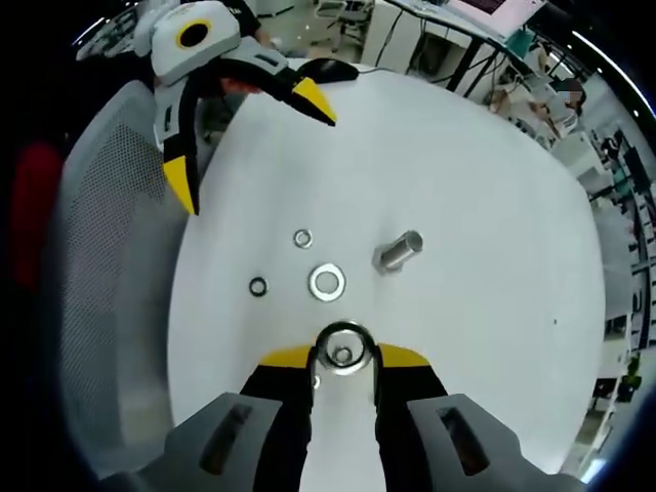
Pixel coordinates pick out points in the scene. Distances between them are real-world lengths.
The direct distance between pixel (212, 201) and pixel (176, 282) works out to 102 millimeters.
For pixel (220, 81) versus pixel (468, 380), the deeper object is pixel (468, 380).
From the viewpoint of this photo, pixel (212, 201) is 220 millimeters away.
The camera depth at pixel (365, 291) is 214 millimeters.
From pixel (220, 81) to pixel (330, 298) it is 243 millimeters.
Pixel (176, 282) is at a depth of 192 millimeters.
Judging by eye, pixel (330, 298) is 207 millimeters from the camera.
